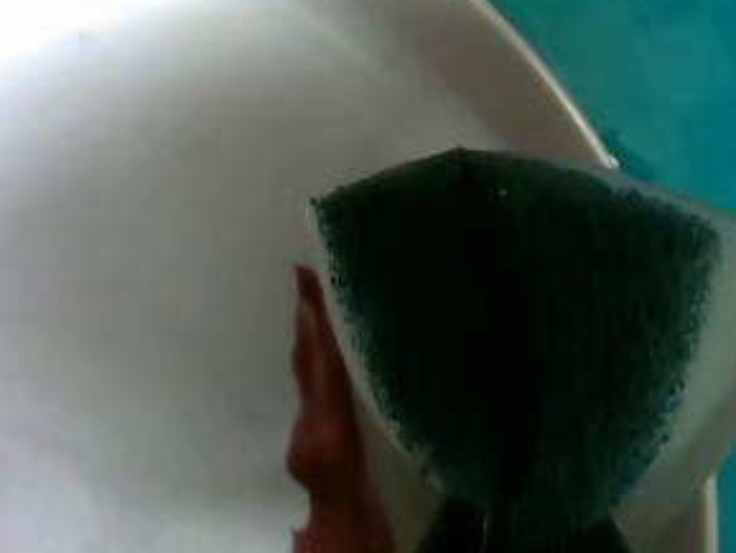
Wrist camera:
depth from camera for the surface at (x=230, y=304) About 0.12 m
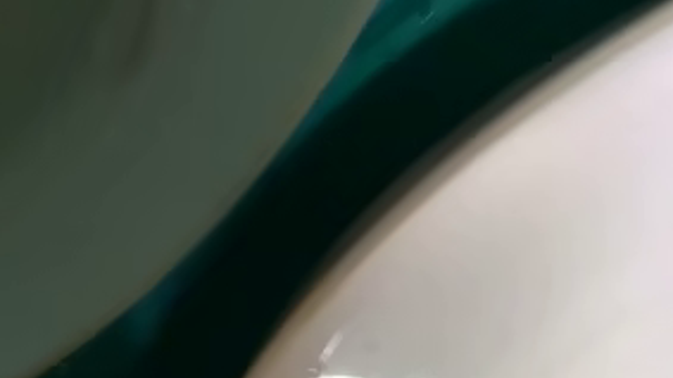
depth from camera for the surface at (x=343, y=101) About 0.09 m
